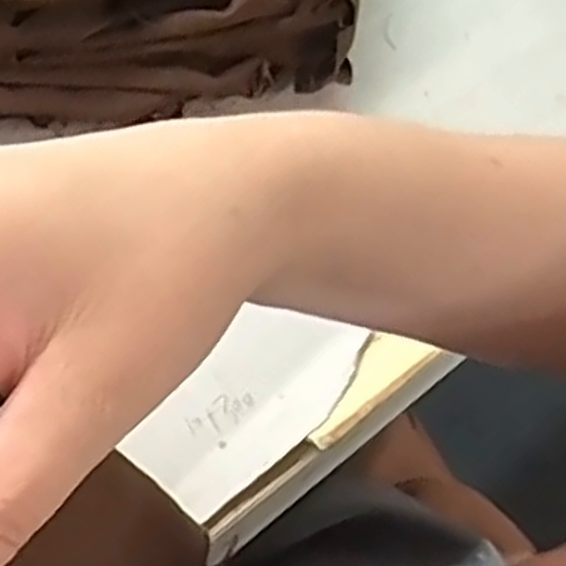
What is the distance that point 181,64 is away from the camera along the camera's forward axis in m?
0.48

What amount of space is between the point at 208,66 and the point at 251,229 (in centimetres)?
30.8

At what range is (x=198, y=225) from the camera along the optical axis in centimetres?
18.4

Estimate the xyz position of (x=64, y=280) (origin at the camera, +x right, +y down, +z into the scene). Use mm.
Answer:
(-40, -1, 168)

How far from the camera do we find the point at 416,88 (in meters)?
0.53

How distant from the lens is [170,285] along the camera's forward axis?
0.584 feet

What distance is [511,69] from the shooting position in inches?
21.29

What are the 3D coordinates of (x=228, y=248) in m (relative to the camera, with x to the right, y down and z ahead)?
(-0.012, -0.007, 0.192)

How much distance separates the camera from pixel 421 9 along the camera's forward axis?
538 mm

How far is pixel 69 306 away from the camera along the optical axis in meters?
0.17

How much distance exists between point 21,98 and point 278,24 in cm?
13.8

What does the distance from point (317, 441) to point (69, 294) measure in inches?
10.20

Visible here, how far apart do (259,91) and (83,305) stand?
338 millimetres

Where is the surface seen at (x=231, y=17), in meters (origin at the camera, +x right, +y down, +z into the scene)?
(-0.027, -0.133, 0.465)

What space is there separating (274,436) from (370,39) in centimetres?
23.9

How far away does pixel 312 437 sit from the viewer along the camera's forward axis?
1.361 ft

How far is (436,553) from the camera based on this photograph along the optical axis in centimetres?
50.8

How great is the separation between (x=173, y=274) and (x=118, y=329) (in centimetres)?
1.6
